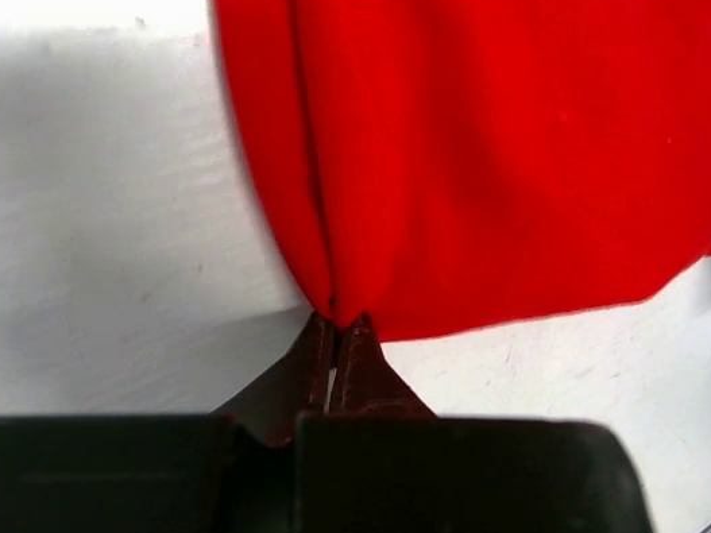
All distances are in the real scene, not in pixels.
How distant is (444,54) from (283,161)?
49mm

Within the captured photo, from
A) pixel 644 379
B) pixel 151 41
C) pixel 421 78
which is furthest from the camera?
pixel 644 379

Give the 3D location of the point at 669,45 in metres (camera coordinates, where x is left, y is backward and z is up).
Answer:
(-0.104, -0.172, 0.073)

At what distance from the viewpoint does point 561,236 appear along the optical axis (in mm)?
166

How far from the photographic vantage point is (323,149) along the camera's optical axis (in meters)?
0.128

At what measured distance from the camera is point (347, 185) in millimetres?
132

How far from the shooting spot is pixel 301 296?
14.5cm

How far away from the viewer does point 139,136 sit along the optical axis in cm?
11.2

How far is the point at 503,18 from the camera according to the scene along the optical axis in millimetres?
137

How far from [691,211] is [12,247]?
22.0 centimetres

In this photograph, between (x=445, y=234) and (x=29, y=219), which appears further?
(x=445, y=234)

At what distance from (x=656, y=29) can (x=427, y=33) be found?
89mm

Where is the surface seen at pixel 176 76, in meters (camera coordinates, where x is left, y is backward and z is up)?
(0.038, -0.112, 0.040)

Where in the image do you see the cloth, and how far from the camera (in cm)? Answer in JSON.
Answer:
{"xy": [509, 141], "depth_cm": 14.6}

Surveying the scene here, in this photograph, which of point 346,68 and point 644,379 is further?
point 644,379

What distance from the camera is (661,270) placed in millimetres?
197

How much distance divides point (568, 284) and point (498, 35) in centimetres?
8.4

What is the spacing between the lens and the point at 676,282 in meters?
0.235
